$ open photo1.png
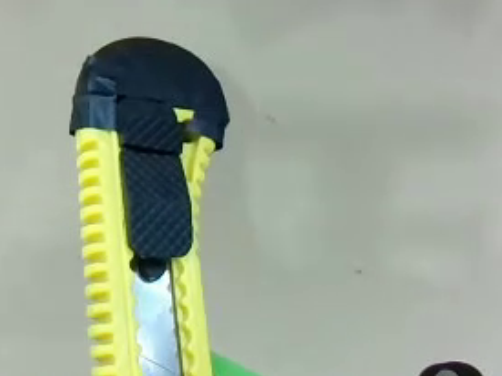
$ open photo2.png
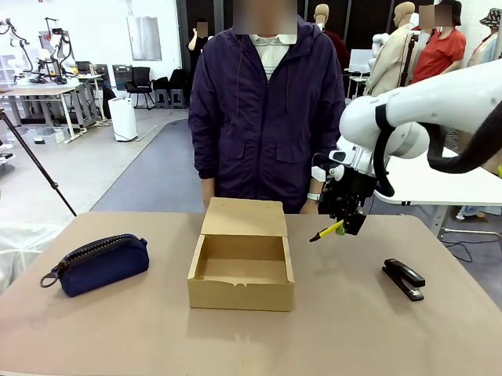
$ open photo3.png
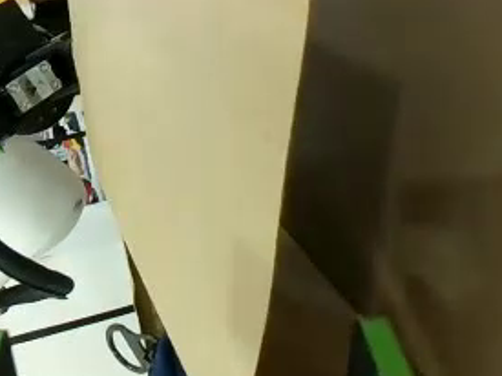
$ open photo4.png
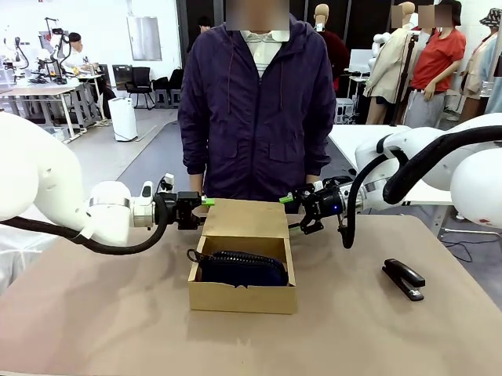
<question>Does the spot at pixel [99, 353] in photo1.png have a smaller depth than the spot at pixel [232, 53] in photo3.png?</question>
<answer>Yes</answer>
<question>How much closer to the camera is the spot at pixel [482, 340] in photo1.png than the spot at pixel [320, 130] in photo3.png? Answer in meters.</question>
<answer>0.064 m</answer>
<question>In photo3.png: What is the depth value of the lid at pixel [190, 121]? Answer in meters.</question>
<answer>Approximately 0.175 m</answer>
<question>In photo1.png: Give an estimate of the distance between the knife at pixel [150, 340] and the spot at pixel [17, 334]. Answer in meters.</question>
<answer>Approximately 0.143 m</answer>
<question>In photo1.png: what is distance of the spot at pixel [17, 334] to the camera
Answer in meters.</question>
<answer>Approximately 0.234 m</answer>
